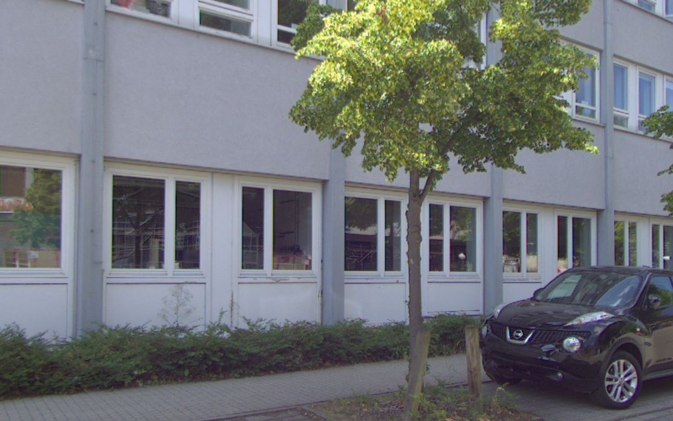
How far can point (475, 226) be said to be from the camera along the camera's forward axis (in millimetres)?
14390

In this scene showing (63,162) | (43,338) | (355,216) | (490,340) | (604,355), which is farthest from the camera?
(355,216)

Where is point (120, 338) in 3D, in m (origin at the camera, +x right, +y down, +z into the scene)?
(-3.05, 1.73, 8.14)

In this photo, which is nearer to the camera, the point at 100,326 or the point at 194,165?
the point at 100,326

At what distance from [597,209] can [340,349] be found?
1085cm

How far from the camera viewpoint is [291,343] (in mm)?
8922

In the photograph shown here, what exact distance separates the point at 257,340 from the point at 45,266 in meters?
3.43

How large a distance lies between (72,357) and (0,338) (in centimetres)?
84

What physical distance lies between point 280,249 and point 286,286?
6.21ft

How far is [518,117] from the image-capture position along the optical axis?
666 cm

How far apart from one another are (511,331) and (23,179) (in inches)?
349

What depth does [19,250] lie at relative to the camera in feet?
28.9

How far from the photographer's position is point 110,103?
945 cm

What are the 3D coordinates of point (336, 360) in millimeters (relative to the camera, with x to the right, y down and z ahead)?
(-7, 2217, 9056)

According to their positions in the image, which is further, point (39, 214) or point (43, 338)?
point (39, 214)

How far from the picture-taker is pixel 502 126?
20.9 ft

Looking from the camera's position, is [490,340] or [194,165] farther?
[194,165]

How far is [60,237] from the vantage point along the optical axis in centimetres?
897

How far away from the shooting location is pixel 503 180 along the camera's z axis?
1480 cm

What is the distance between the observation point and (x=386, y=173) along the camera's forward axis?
540 cm

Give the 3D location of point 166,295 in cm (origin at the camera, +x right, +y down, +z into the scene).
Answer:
(-288, 138, 989)

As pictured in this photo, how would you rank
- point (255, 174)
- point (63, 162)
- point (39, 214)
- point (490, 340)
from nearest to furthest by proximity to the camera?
1. point (490, 340)
2. point (63, 162)
3. point (39, 214)
4. point (255, 174)

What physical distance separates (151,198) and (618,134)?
43.3 feet
